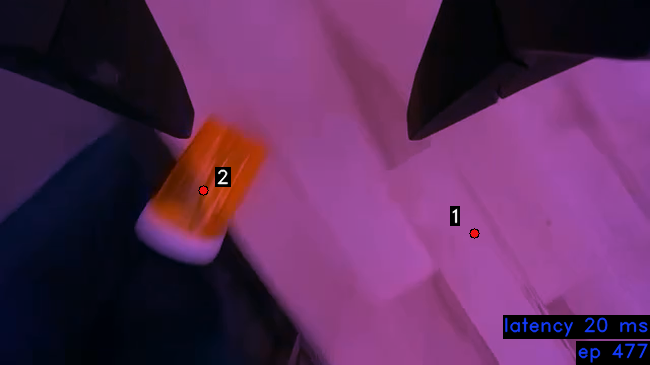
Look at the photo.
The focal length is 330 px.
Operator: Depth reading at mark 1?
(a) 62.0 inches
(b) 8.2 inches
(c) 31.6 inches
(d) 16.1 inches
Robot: b
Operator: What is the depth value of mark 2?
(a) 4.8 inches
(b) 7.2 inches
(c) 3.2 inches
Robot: b
